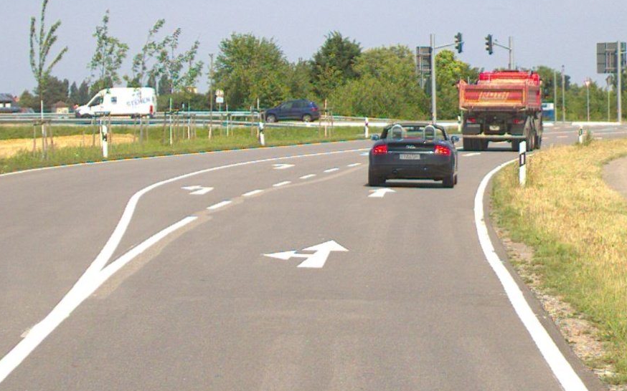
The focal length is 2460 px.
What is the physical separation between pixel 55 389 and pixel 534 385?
2635mm

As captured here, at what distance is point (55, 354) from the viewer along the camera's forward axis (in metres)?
15.0

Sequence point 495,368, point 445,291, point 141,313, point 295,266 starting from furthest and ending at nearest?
1. point 295,266
2. point 445,291
3. point 141,313
4. point 495,368

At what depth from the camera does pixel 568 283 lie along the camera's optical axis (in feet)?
72.0

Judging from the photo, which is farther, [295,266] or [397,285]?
[295,266]

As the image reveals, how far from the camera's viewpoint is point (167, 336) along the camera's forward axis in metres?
16.3

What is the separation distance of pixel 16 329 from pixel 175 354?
6.76ft

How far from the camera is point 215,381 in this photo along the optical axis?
13687 mm

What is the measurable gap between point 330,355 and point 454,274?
25.3 feet

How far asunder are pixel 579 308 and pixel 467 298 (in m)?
0.95

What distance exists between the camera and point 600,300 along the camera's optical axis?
64.7 ft

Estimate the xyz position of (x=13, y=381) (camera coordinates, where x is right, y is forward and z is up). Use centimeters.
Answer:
(-164, 1344, -101)

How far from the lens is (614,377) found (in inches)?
565

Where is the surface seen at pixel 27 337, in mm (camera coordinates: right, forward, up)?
(-1874, 16176, -925)

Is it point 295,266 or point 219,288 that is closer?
point 219,288

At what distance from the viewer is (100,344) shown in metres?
15.6

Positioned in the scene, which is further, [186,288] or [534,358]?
[186,288]

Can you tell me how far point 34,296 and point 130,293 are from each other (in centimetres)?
79

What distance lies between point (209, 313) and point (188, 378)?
4.62m

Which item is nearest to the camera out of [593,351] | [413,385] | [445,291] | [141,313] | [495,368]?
[413,385]

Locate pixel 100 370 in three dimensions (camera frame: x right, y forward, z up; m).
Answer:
(-1.22, 14.10, -1.00)

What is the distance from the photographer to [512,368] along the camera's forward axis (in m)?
14.5

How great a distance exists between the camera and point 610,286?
837 inches
